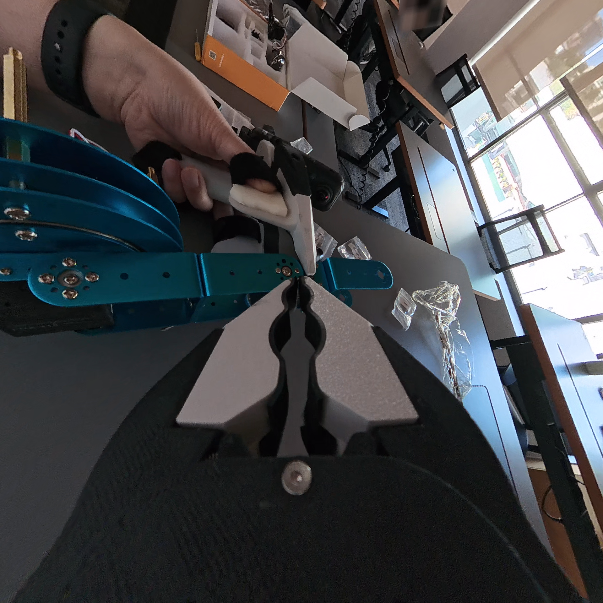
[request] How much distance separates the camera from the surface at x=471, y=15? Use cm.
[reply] 351.4
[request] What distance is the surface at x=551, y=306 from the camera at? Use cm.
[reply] 268.4
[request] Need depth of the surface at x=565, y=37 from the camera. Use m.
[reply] 2.743
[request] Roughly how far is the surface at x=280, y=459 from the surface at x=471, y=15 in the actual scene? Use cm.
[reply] 579.3
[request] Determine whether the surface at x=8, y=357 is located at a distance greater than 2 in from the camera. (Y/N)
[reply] Y.
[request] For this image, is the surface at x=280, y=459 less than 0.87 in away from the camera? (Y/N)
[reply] N.
